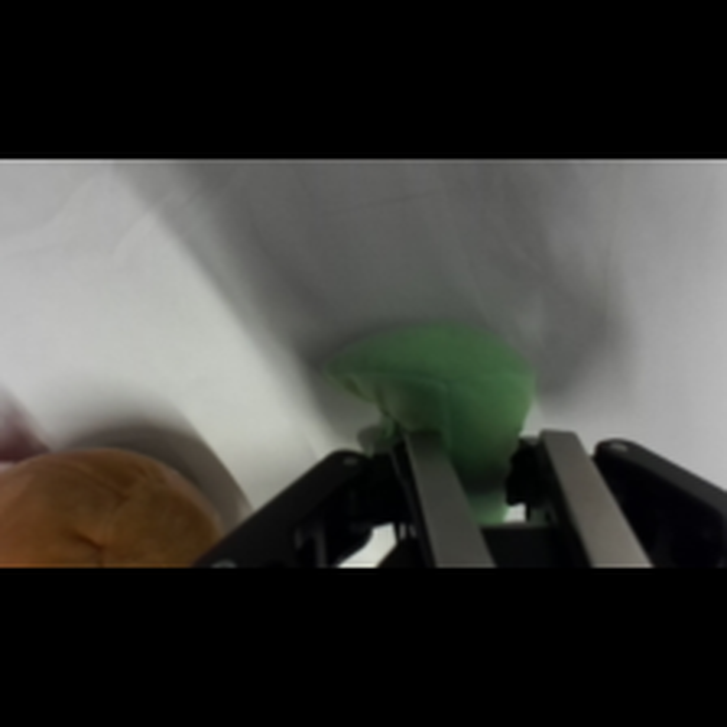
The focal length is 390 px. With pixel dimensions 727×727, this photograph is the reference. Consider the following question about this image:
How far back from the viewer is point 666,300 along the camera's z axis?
0.141 m

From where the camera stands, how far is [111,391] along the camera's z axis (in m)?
0.166

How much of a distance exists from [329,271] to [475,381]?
6.5cm

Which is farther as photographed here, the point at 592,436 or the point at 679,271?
the point at 592,436

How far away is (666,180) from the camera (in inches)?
5.03

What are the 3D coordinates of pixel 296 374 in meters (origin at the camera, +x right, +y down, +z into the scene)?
(-0.028, 0.003, 0.159)

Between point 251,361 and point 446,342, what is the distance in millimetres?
77

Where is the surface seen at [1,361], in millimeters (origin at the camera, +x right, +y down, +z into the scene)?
(-152, -3, 164)

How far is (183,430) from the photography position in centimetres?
17.2

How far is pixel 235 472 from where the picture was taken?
0.178 m

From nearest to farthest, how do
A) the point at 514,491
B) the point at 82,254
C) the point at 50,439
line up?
the point at 514,491 < the point at 82,254 < the point at 50,439

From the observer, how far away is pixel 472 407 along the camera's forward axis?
0.401 ft

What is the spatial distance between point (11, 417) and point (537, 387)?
0.742 ft

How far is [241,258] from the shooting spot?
144 mm

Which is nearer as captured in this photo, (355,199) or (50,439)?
(355,199)

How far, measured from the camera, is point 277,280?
0.146 metres

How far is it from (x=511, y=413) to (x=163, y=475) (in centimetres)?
13.0

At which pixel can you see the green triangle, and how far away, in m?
(443, 387), 0.123 m
